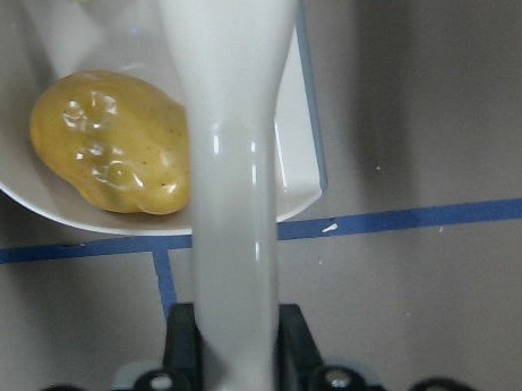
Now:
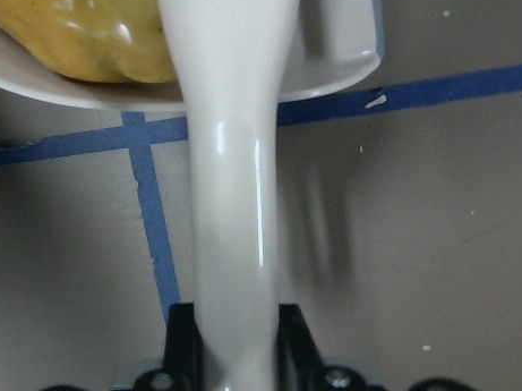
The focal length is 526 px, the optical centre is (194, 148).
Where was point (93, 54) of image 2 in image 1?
[122, 199]
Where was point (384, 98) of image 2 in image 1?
[335, 225]
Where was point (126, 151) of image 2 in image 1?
[150, 253]
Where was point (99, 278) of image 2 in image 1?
[130, 345]
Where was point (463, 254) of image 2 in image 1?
[404, 345]
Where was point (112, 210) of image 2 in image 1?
[140, 295]
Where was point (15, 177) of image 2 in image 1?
[70, 267]
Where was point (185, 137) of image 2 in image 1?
[191, 246]
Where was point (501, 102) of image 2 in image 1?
[423, 233]
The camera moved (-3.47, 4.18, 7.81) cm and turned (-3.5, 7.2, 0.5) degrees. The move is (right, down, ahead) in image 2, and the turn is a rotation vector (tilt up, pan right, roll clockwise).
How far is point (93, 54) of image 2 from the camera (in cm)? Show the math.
In image 1: (122, 199)
Lens distortion: small
With the camera's turn undone = (122, 199) rotated by (3.5, -7.2, -0.5) degrees = (54, 168)
Shift in y = 168 - 54 = 114 px
Pixels from centre = 168 - 148 = 20 px
Depth = (focal length * move down - pixels from centre * move ahead) / shift = (526 * 4.18 - 20 * 7.81) / 114 = (2198.68 - 156.2) / 114 = 2042.48 / 114 = 17.9 cm
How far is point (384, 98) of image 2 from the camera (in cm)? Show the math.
In image 1: (335, 225)
Lens distortion: small
With the camera's turn undone = (335, 225) rotated by (3.5, -7.2, -0.5) degrees = (266, 190)
Shift in x = 266 - 384 = -118 px
Pixels from centre = 266 - 194 = 72 px
Depth = (focal length * move right - pixels from centre * move ahead) / shift = (526 * (-3.47) - 72 * 7.81) / (-118) = (-1825.22 - 562.32) / (-118) = -2387.54 / (-118) = 20.2 cm
